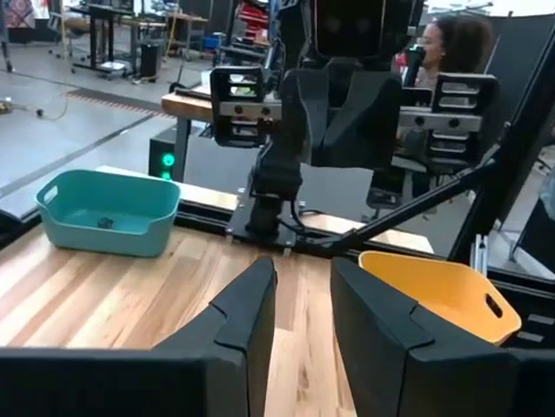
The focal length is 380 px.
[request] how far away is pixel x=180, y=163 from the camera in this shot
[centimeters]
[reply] about 174.5cm
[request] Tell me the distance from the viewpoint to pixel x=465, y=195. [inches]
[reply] about 25.2in
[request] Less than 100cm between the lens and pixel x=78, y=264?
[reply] yep
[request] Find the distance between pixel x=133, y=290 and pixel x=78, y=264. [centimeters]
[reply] about 10.1cm
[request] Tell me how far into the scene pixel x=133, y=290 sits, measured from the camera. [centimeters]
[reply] about 52.3cm
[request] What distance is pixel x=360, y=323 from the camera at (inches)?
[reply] about 3.0in
